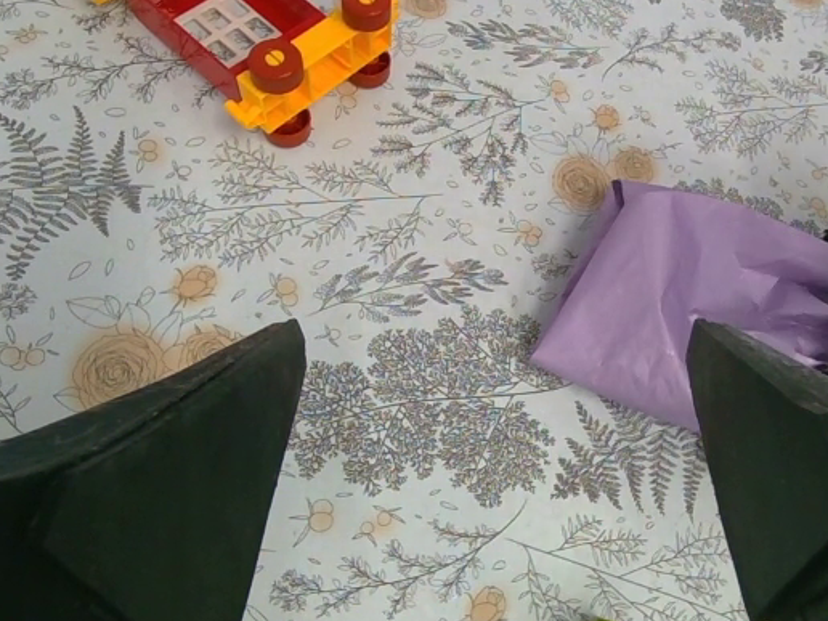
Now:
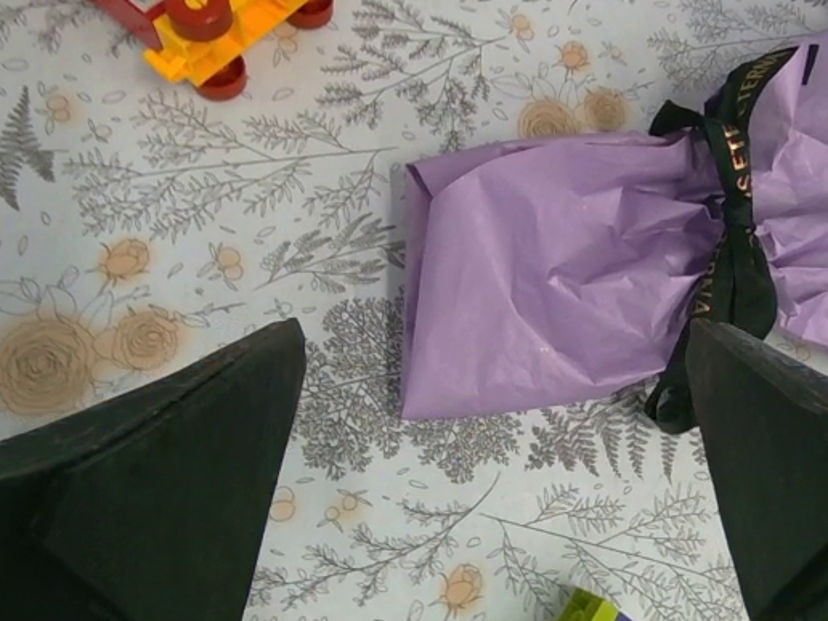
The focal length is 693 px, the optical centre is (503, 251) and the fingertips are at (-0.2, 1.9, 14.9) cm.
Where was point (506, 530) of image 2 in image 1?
[530, 556]
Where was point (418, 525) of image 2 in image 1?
[447, 545]
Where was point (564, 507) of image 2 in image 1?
[587, 538]
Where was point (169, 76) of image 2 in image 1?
[245, 124]
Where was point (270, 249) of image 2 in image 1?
[323, 280]
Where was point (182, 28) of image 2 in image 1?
[260, 81]
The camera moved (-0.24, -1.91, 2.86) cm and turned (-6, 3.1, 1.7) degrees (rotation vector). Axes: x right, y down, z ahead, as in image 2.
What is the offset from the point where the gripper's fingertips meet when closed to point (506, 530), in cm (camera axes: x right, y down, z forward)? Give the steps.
In image 1: (530, 556)
Lens distortion: small
Corrected for the turn = (530, 556) rotated by (6, -3.1, -1.7) degrees = (500, 472)
Parallax in y = 472 − 530 = -58 px
Pixels from centre = 472 − 251 = 221 px
Depth = (focal length × move down − pixels from centre × move ahead) / parallax = (693 × (-1.91) − 221 × 2.86) / (-58) = (-1323.63 − 632.06) / (-58) = -1955.69 / (-58) = 33.7 cm
Right of the camera = (x − centre x) × depth / focal length = (506 − 503) × 33.7 / 693 = 0.1 cm
Down from the camera = (y − centre y) × depth / focal length = (530 − 251) × 33.7 / 693 = 13.6 cm
Offset = (right, down, depth) − fingertips = (0.1, 13.6, 33.7) − (-0.2, 1.9, 14.9) = (0.3, 11.7, 18.8) cm
Between the fingers? no
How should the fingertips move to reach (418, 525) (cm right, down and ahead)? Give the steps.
In image 1: (447, 545)
Lens distortion: small
Corrected for the turn = (447, 545) rotated by (6, -3.1, -1.7) degrees = (419, 466)
Parallax in y = 466 − 525 = -59 px
Pixels from centre = 466 − 251 = 215 px
Depth = (focal length × move down − pixels from centre × move ahead) / parallax = (693 × (-1.91) − 215 × 2.86) / (-59) = (-1323.63 − 614.9) / (-59) = -1938.53 / (-59) = 32.9 cm
Right of the camera = (x − centre x) × depth / focal length = (418 − 503) × 32.9 / 693 = -4.0 cm
Down from the camera = (y − centre y) × depth / focal length = (525 − 251) × 32.9 / 693 = 13.0 cm
Offset = (right, down, depth) − fingertips = (-4.0, 13.0, 32.9) − (-0.2, 1.9, 14.9) = (-3.8, 11.1, 18.0) cm
Between the fingers? no
